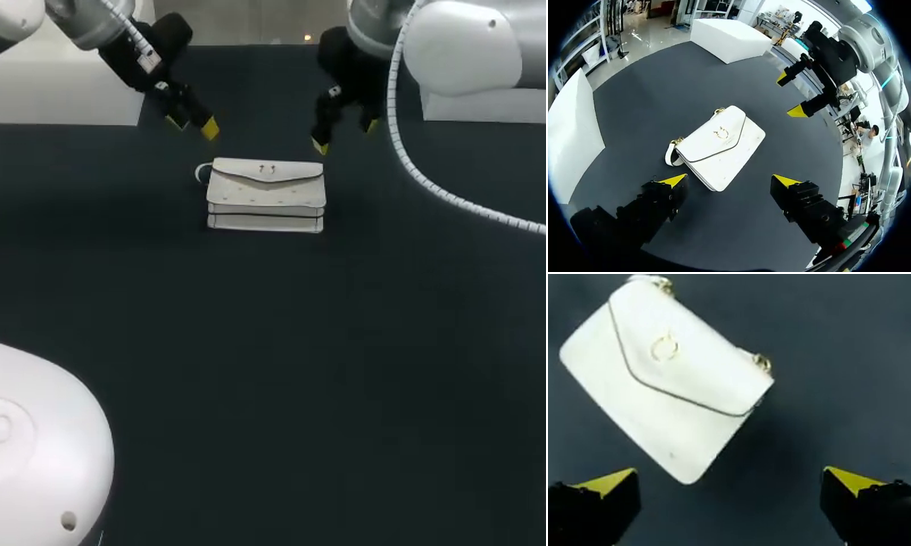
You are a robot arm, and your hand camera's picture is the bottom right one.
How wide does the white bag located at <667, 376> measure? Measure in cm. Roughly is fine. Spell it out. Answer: Thirteen centimetres
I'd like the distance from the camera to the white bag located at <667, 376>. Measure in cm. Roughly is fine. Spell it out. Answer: Twenty-three centimetres
